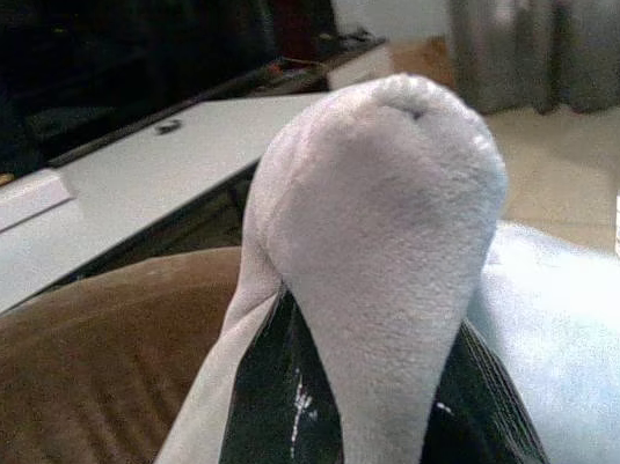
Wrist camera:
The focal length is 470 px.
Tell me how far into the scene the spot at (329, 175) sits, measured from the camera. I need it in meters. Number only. 0.060
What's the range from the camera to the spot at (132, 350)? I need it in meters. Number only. 0.529
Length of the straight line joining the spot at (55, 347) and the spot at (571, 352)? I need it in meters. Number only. 0.554
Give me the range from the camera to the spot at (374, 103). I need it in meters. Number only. 0.060
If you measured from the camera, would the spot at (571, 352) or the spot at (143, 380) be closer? spot at (571, 352)
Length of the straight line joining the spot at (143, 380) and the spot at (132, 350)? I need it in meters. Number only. 0.035
